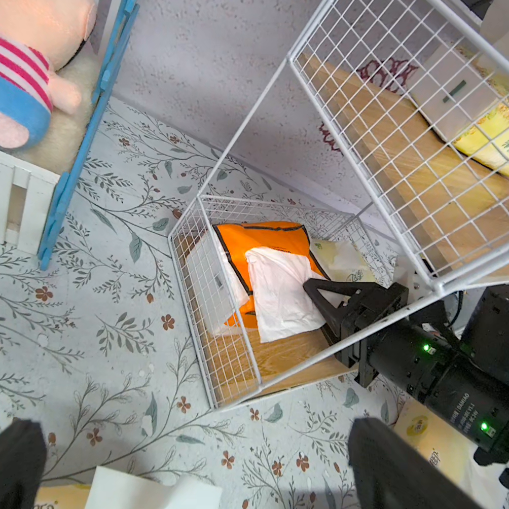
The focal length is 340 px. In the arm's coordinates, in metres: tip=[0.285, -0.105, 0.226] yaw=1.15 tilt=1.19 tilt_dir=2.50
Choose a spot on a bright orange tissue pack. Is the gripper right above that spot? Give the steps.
Bright orange tissue pack: at (263, 241)
Going straight down, the gripper lands at: (69, 489)
Offset right in the image ≈ 0.153 m
Offset up in the image ≈ 0.221 m
Image right, in the arm's axes = (cos(yaw), sin(yaw)) = (cos(1.15), sin(1.15)) = (0.408, 0.913)
Image up, in the arm's axes = (-sin(yaw), cos(yaw)) = (-0.913, 0.408)
Move = offset right × image right + offset up × image up = 0.153 × (0.408, 0.913) + 0.221 × (-0.913, 0.408) = (-0.139, 0.230) m
New position = tip + move = (0.285, -0.105) + (-0.139, 0.230) = (0.146, 0.125) m
Length of the move = √((-0.139)² + 0.230²) = 0.269 m
Lined up (within 0.02 m)? 0.269 ≥ 0.02, so no
